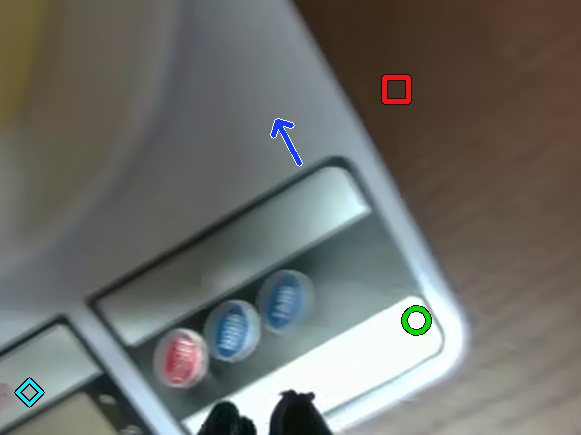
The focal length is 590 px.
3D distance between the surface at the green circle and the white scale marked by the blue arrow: 5.6 centimeters
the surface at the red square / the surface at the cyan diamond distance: 11.5 centimeters
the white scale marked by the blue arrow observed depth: 12.6 centimeters
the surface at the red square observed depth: 14.7 centimeters
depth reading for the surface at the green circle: 13.7 centimeters
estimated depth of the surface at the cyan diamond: 13.5 centimeters
